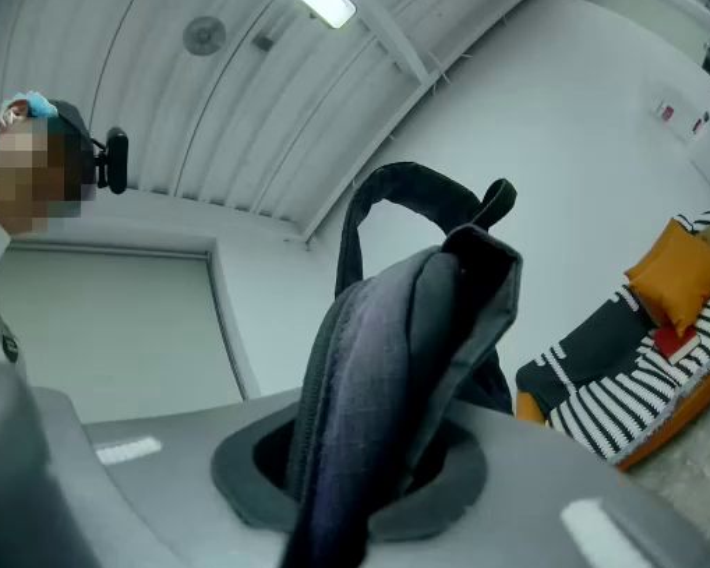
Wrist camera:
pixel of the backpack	[389, 349]
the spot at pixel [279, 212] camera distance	2.15 m
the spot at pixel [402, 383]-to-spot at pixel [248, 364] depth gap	1.20 m
